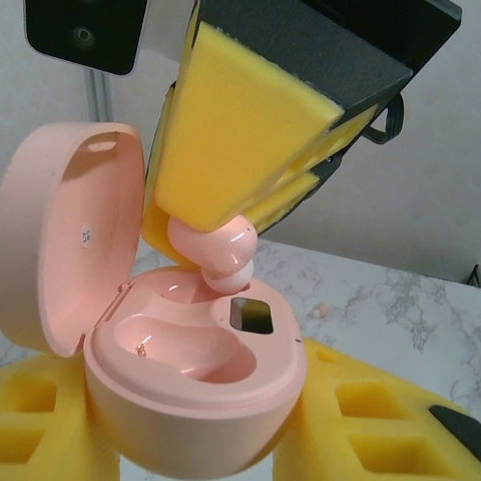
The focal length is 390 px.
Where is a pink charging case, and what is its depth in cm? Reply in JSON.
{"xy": [194, 396], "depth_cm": 5.3}
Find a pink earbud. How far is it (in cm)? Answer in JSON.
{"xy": [215, 251], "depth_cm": 8.3}
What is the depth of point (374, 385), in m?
0.065
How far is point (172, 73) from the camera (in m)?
0.713
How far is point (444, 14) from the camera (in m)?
0.100
